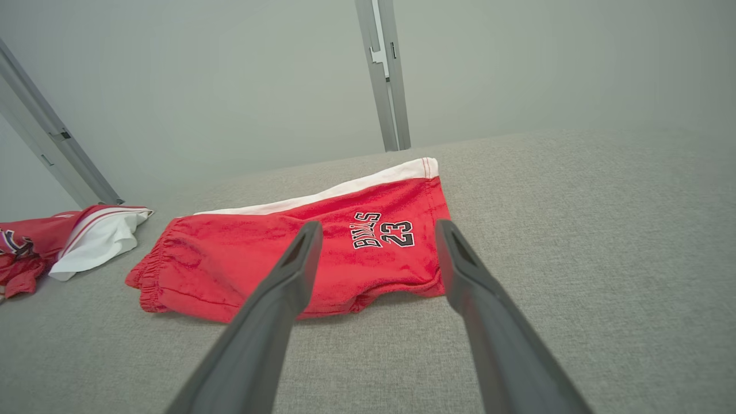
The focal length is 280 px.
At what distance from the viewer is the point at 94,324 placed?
284 mm

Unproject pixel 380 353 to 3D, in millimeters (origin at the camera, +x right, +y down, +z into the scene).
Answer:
(10, 106, 201)

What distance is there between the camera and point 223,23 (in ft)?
2.199

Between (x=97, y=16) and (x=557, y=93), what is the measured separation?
1162 mm

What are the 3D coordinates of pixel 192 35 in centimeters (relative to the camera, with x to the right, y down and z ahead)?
(-43.4, -42.4, 68.9)

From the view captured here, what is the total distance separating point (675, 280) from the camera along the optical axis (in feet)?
0.644

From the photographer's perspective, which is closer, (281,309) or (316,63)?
(281,309)

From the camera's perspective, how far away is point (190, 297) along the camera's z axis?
251mm

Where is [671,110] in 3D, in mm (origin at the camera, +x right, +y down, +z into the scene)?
(745, -233, 657)

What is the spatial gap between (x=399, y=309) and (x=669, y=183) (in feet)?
1.008

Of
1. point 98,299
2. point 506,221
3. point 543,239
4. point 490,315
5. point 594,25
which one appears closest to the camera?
point 490,315

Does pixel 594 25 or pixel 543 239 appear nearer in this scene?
pixel 543 239

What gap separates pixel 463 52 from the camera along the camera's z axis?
0.655 metres

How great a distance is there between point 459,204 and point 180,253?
0.290 metres

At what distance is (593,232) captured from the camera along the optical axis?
9.64 inches

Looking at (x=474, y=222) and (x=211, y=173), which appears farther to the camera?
(x=211, y=173)

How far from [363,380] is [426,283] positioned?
83mm

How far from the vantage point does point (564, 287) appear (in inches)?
8.28

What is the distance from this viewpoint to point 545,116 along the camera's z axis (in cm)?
71.0

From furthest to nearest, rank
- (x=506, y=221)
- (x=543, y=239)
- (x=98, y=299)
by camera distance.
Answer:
1. (x=98, y=299)
2. (x=506, y=221)
3. (x=543, y=239)

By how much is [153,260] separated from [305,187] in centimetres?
20.7

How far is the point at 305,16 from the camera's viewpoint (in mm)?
648

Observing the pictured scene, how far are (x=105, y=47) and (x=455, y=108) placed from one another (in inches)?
36.83
